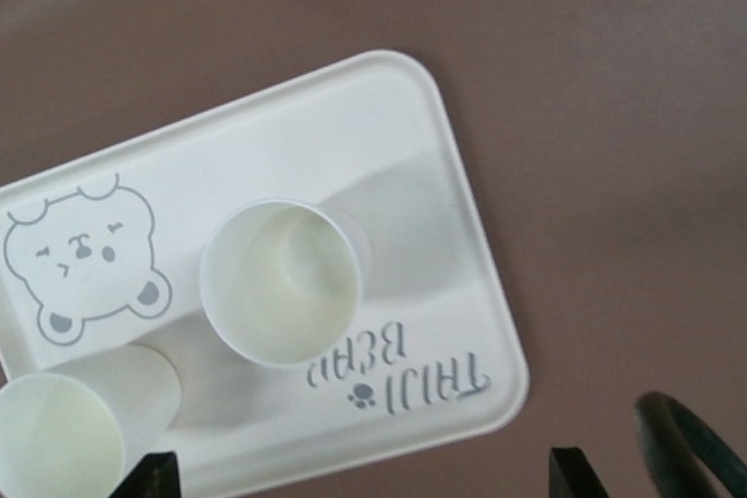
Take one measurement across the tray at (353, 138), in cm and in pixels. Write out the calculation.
True span ≈ 22.4 cm
Edge pixels: (181, 121), (300, 477)
Span in pixels = √((300 − 181)² + (477 − 121)²) = 375 px
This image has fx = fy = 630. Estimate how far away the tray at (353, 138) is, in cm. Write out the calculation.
Distance from the camera = focal length × true span ÷ span in pixels = 630 × 22.4 ÷ 375 = 37.6 cm
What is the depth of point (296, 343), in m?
0.311
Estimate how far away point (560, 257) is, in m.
0.350
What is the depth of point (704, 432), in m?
0.165
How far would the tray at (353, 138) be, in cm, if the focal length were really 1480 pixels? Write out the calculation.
Distance from the camera = focal length × true span ÷ span in pixels = 1480 × 22.4 ÷ 375 = 88.4 cm
